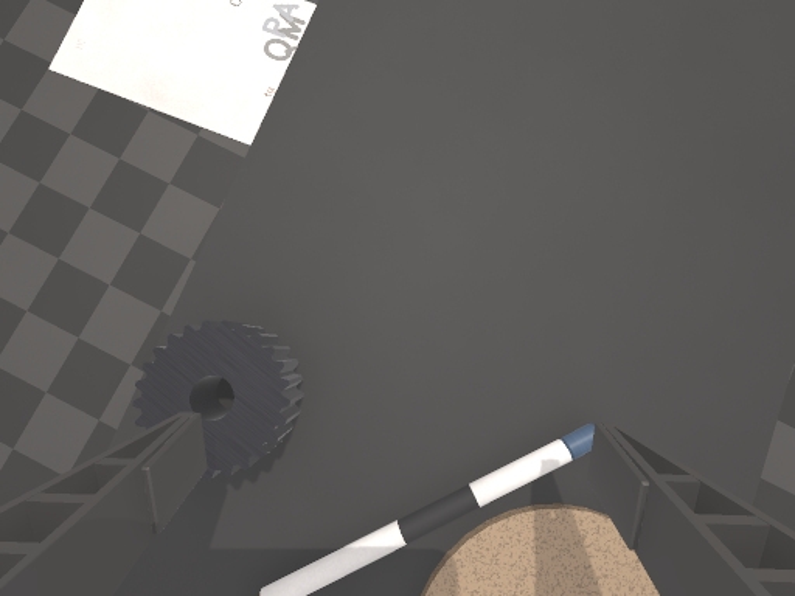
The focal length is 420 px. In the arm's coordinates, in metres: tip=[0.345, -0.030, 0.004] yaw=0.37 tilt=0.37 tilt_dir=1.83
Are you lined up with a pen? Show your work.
Pen: at (433, 516)
Going straight down, the gripper lands at: (394, 419)
Error right in the image: about 0.013 m
Error up in the image: about -0.028 m
Image right, in the arm's axes = (cos(yaw), sin(yaw)) = (cos(0.37), sin(0.37)) = (0.932, 0.362)
Image up, in the arm's axes = (-sin(yaw), cos(yaw)) = (-0.362, 0.932)
Move = error right * image right + error up * image up = 0.013 * (0.932, 0.362) + (-0.028) * (-0.362, 0.932) = (0.022, -0.021) m
Target = tip + move = (0.345, -0.030) + (0.022, -0.021) = (0.367, -0.051) m
Length of the move = sqrt(0.022^2 + (-0.021)^2) = 0.030 m
Lined up (within 0.02 m)? 0.030 >= 0.02, so no
